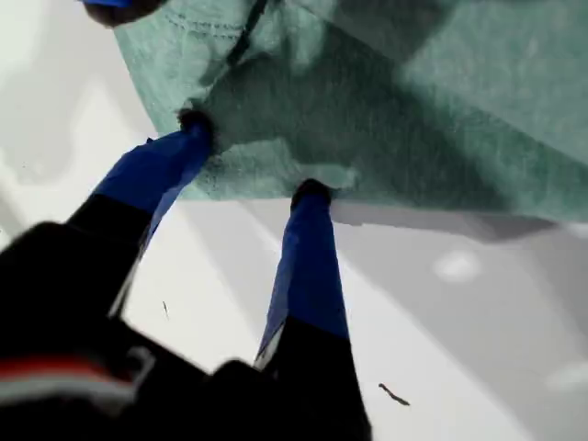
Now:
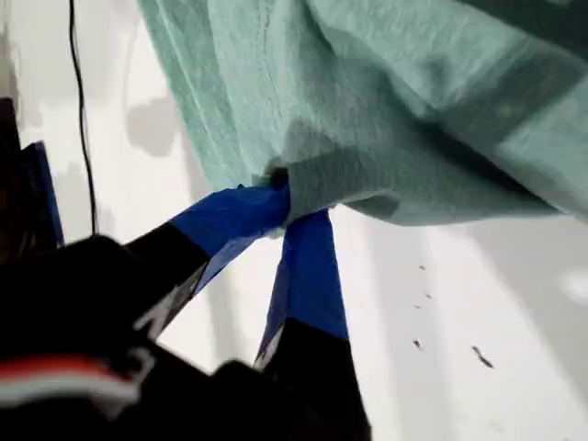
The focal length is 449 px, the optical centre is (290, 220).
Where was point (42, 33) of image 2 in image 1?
out of view
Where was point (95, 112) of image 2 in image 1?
out of view
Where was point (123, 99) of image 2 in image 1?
out of view
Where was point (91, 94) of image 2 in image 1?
out of view
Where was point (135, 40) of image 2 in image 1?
out of view
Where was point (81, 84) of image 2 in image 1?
out of view
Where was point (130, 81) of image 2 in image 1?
out of view
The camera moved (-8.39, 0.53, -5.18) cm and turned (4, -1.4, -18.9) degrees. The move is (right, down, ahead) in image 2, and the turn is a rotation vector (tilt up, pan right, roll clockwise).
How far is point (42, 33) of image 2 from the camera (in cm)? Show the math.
Same point in image 1: out of view, so can't triangulate
Depth: about 36.6 cm
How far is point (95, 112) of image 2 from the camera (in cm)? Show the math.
Same point in image 1: out of view, so can't triangulate
Depth: about 34.6 cm
